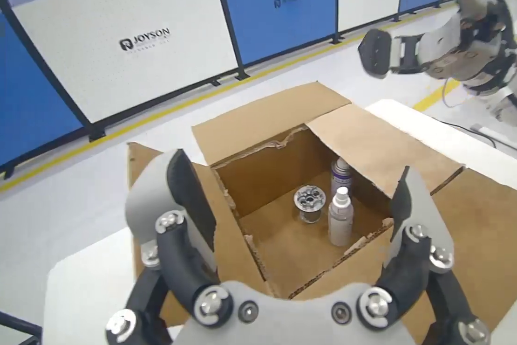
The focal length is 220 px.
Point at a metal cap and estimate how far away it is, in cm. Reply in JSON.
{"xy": [309, 201], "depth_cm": 41.7}
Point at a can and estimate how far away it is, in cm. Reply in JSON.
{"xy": [341, 172], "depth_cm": 39.2}
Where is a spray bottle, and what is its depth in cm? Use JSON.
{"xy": [341, 216], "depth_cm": 33.8}
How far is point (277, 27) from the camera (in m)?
2.41
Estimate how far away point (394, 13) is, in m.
3.23
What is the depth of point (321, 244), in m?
0.40
